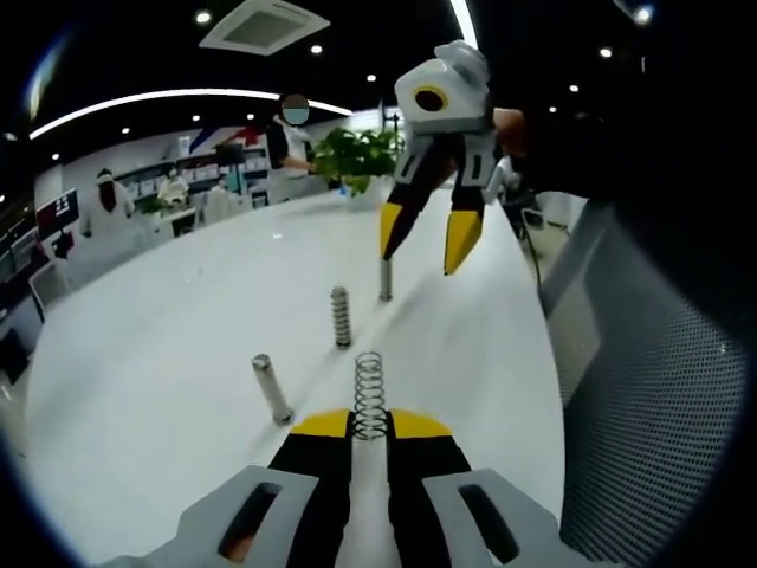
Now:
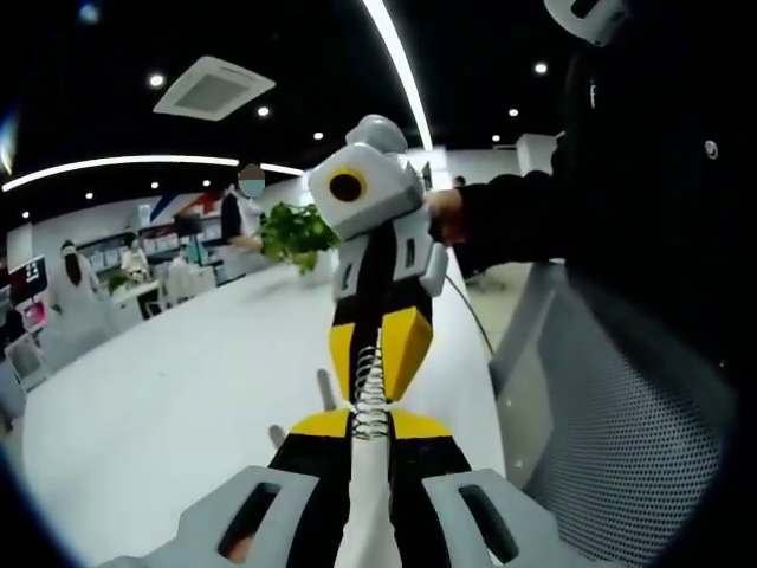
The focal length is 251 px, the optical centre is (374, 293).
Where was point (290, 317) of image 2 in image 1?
[339, 230]
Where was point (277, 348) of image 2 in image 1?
[326, 251]
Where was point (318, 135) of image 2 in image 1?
[371, 77]
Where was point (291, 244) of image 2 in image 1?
[345, 164]
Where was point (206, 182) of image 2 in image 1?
[250, 116]
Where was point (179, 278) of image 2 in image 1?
[217, 204]
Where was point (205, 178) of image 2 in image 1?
[249, 111]
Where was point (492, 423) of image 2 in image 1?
[542, 336]
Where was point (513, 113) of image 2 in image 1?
[574, 88]
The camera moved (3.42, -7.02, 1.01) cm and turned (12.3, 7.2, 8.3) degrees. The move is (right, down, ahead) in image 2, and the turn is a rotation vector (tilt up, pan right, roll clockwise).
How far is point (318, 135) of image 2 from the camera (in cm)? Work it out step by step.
In image 1: (371, 77)
Lens distortion: too large to triangulate
Depth by eye ~ 398.1 cm
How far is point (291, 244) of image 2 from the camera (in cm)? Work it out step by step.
In image 1: (345, 164)
Lens distortion: too large to triangulate
Depth by eye ~ 84.3 cm
